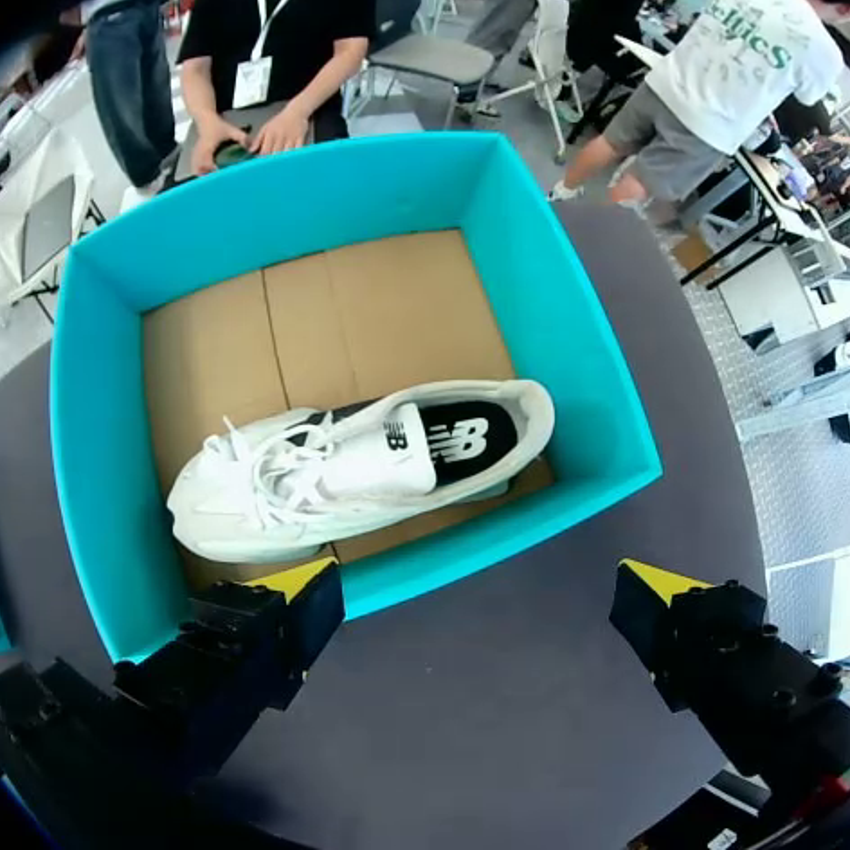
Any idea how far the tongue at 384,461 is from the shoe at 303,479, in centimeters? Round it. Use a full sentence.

A straight line from the tongue at 384,461 to the shoe at 303,479 would be 5 centimeters long.

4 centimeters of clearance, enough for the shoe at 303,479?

no

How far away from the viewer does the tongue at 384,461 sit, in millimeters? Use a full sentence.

The range from the camera to the tongue at 384,461 is 211 millimeters.

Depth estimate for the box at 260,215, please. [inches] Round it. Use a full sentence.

The z-distance from the camera to the box at 260,215 is 9 inches.

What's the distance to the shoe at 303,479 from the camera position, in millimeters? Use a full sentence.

The shoe at 303,479 lies at roughly 207 millimeters from the camera.

